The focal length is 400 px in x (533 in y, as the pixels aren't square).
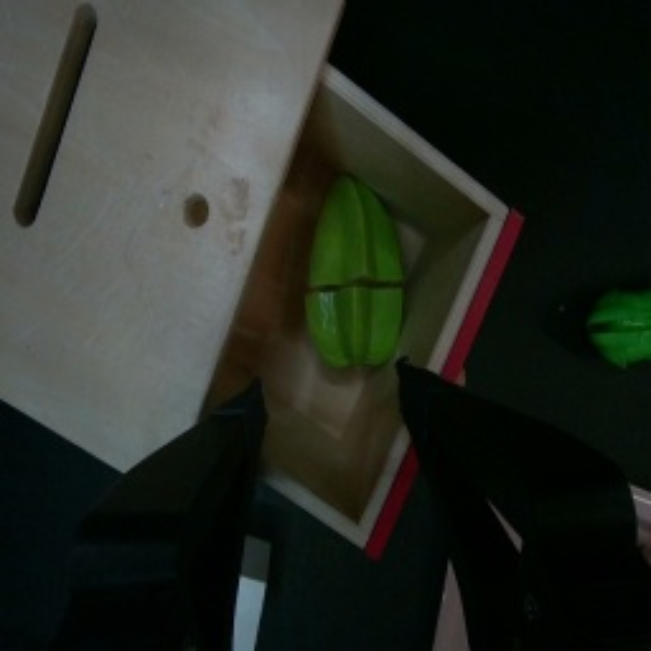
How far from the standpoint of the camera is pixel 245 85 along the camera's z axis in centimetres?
12.3

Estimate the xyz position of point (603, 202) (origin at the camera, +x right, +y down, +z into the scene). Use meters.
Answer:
(0.155, -0.053, 0.220)

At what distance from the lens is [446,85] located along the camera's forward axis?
217 mm

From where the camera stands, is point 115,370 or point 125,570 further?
point 115,370

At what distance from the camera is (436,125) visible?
0.716ft

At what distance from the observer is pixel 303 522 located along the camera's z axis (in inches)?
9.18

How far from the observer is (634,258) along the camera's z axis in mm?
222

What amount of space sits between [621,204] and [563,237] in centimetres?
3.5

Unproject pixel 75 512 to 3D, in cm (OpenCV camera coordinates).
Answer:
(-15.2, 8.4, 23.9)

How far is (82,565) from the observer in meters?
0.068

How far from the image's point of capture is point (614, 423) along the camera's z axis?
0.228 meters

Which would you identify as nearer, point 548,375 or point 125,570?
point 125,570

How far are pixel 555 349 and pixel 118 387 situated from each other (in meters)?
0.221

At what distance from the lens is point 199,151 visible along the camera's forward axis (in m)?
0.124

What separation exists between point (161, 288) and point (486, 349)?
176 mm

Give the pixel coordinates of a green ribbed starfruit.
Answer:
[354,275]

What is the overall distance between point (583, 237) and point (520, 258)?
0.037 metres

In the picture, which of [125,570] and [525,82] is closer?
[125,570]
